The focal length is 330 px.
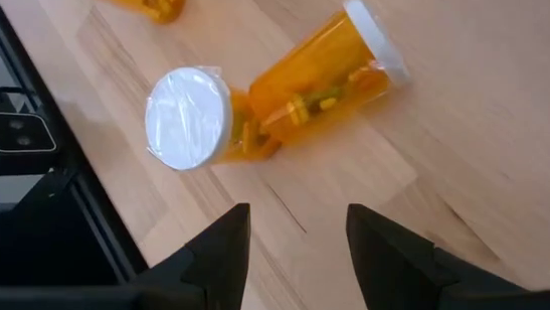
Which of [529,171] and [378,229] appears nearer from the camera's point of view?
[378,229]

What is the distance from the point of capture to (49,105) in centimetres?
29.3

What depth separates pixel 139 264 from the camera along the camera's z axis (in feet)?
0.80

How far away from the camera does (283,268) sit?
19.1 centimetres

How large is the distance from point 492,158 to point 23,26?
40.8 cm

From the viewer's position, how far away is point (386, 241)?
77 millimetres

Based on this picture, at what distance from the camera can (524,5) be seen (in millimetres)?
142

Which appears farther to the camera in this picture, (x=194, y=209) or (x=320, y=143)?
(x=194, y=209)

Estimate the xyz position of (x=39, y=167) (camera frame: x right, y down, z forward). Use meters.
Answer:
(-0.193, 0.010, 0.265)

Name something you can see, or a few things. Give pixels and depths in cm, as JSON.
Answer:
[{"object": "upright cap", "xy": [189, 119], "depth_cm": 13.8}]

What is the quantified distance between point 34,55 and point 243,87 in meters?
0.24

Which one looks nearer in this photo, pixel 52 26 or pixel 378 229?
pixel 378 229

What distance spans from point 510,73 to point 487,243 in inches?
3.00

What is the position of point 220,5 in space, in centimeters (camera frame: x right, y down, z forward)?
(-3.6, -9.8, 21.5)

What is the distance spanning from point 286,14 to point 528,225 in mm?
163

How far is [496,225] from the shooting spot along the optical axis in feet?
0.47

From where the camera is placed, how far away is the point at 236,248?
0.260 ft

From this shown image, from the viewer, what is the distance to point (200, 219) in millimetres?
218
